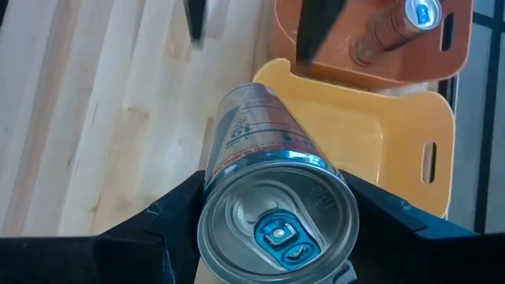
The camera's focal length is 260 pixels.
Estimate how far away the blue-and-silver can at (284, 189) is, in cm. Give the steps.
Real span ≈ 4.6 cm
Edge pixels: (205, 178), (355, 199)
Span in the image = √((355 - 205)² + (199 - 178)²) = 151 px
Distance = focal length × real span / span in the image = 260 × 4.6 / 151 = 7.9 cm
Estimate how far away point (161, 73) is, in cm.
39.9
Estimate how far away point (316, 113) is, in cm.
42.5
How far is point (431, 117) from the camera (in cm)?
35.3
